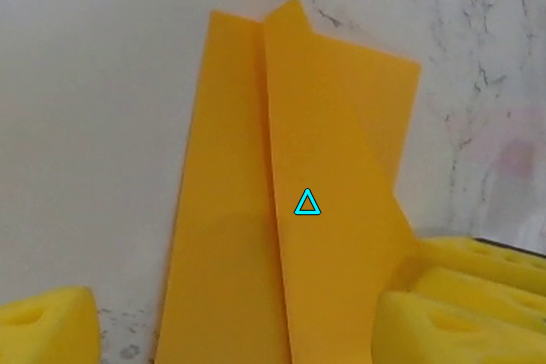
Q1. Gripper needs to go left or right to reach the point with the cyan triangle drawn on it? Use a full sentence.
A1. To line up with the point with the cyan triangle drawn on it, the gripper must shift right.

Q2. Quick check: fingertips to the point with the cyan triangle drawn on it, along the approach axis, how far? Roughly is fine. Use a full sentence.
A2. In the pointing direction, the distance still to close between the jaws and the point with the cyan triangle drawn on it is 74 millimeters.

